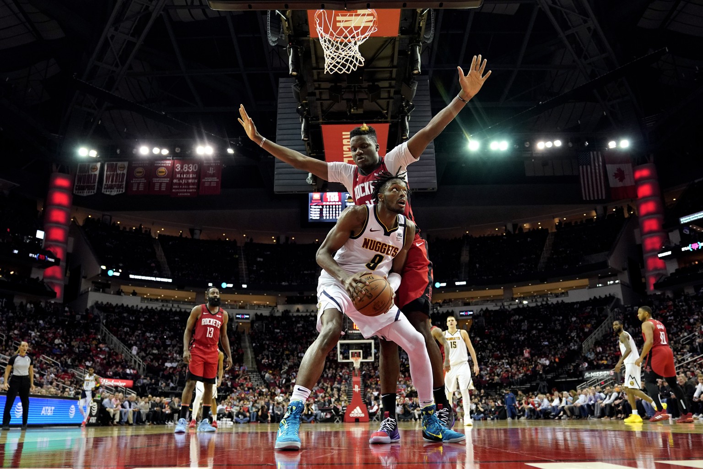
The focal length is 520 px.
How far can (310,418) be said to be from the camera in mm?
17781

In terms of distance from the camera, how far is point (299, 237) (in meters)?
38.8

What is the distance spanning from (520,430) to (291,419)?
4.44m

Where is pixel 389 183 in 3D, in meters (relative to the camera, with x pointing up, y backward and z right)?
(0.34, -3.52, 0.25)

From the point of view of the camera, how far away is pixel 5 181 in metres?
27.8

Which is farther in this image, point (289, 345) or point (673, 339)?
point (289, 345)

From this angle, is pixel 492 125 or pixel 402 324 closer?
pixel 402 324

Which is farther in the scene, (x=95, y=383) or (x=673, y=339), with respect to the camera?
(x=673, y=339)

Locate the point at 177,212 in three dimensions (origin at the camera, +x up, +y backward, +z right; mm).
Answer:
(1511, -35500, -11856)

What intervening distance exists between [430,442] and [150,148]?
23533 mm

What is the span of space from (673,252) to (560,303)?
23.7 feet

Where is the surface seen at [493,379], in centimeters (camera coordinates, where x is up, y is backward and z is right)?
(-684, -2461, 671)

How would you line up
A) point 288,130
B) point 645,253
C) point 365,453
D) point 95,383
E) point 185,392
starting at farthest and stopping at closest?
point 645,253, point 95,383, point 288,130, point 185,392, point 365,453

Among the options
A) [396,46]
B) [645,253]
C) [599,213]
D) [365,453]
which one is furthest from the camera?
[599,213]

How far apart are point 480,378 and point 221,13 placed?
19610 mm

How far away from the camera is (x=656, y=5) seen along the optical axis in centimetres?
2011

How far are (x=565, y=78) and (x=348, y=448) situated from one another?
24.5 meters

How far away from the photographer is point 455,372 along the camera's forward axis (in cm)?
946

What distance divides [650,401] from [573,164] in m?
25.3

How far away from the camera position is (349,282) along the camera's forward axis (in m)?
3.13

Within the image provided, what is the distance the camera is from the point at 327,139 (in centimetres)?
1125

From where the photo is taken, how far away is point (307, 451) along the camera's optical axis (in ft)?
10.7

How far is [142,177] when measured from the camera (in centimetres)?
2391
